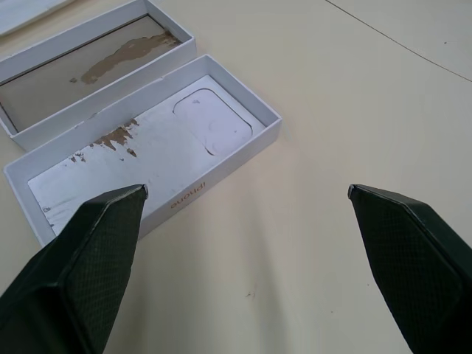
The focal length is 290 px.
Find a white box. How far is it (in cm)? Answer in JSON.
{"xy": [187, 147], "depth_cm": 22.8}
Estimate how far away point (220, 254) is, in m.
0.20
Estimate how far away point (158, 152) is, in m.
0.23
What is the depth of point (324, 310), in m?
0.17
